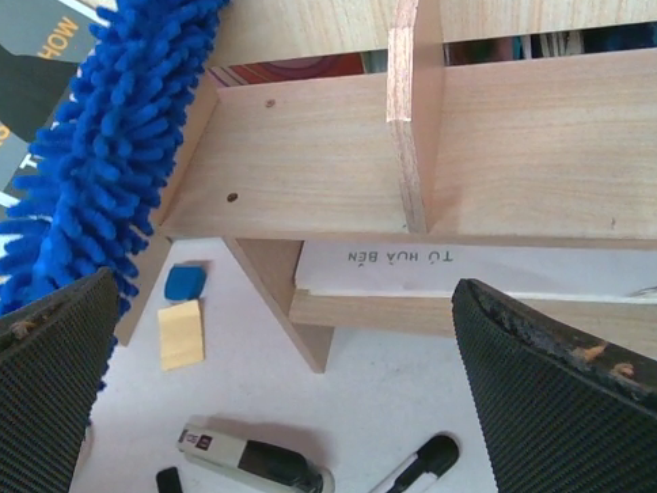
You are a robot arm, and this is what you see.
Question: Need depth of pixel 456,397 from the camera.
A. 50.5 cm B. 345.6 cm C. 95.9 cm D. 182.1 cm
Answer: A

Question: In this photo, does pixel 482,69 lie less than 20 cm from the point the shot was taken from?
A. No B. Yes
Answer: A

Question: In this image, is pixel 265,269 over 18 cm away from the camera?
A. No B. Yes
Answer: B

